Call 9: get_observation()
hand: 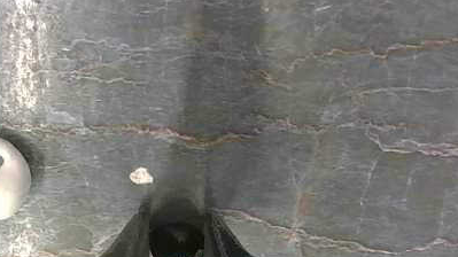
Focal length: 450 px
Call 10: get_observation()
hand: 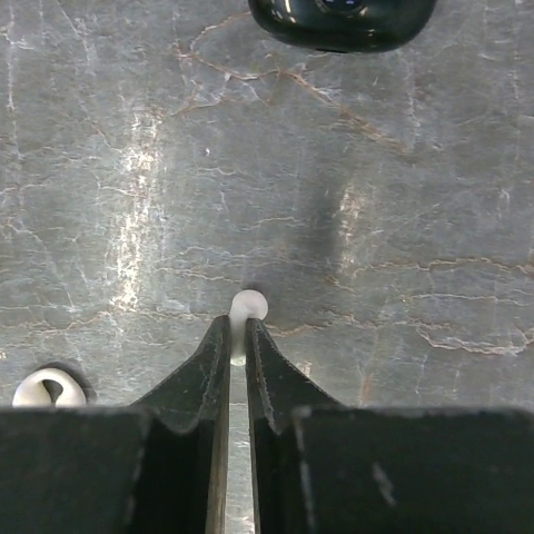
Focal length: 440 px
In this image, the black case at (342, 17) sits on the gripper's right.
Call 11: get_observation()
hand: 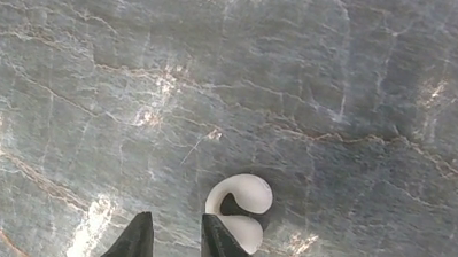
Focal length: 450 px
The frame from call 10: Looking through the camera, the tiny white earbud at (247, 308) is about 16 cm away.
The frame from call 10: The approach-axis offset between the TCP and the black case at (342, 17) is 5 cm.
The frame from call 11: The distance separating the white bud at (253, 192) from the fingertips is 3 cm.
